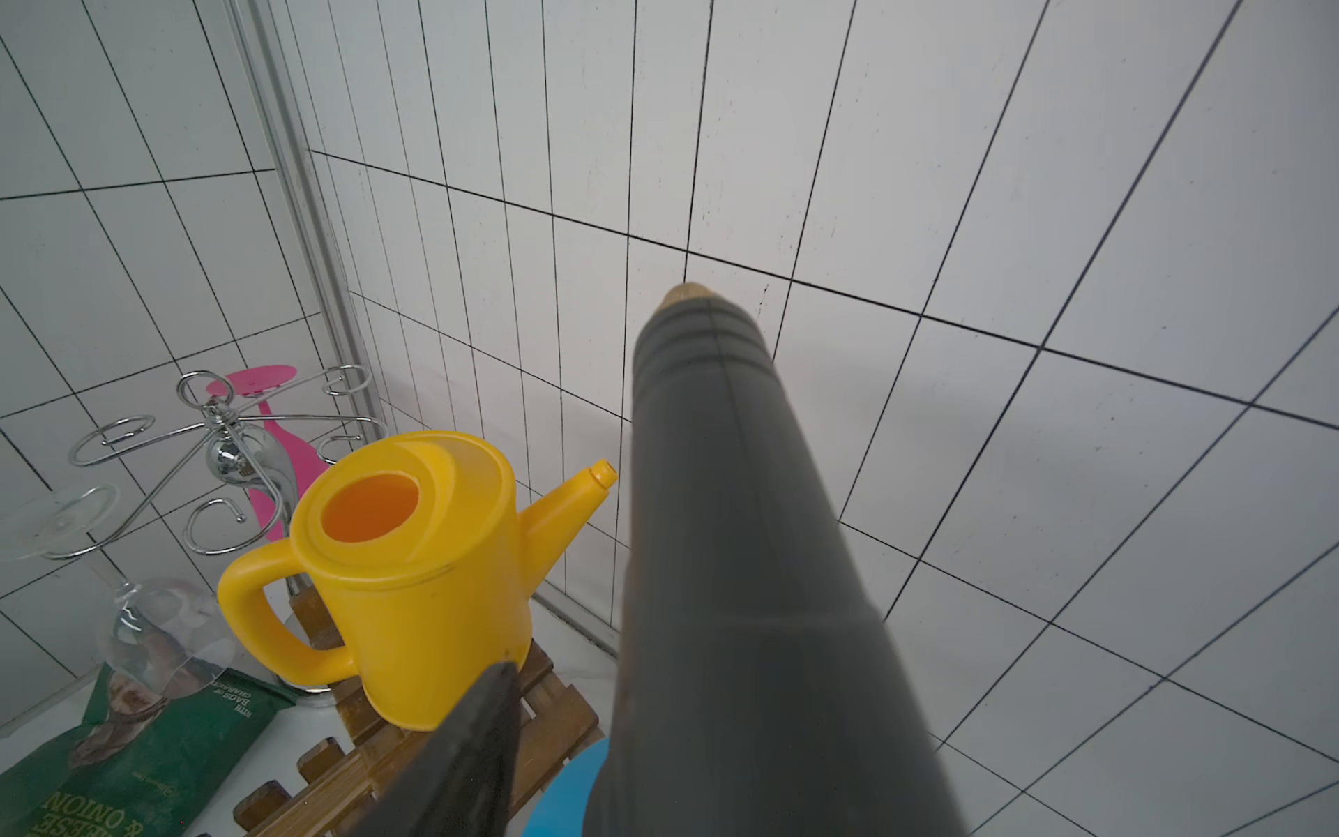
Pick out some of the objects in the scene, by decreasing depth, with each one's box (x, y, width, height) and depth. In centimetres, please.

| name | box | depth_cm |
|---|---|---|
| wooden slatted rack | [233, 589, 370, 248] | 26.0 |
| yellow watering can | [218, 431, 399, 299] | 19.8 |

